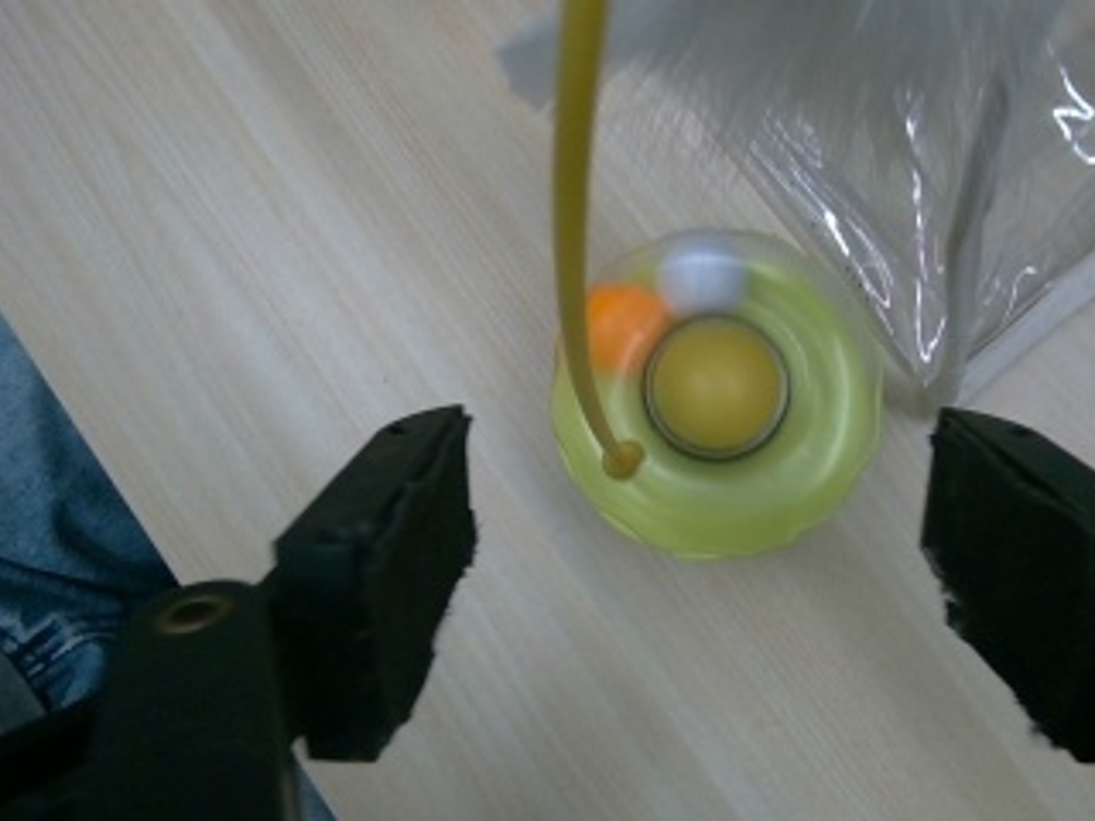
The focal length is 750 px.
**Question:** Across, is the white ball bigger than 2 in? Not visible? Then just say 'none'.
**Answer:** no

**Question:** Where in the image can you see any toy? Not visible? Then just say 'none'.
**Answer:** column 716, row 395

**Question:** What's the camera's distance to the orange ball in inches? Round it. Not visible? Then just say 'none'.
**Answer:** ~7 in

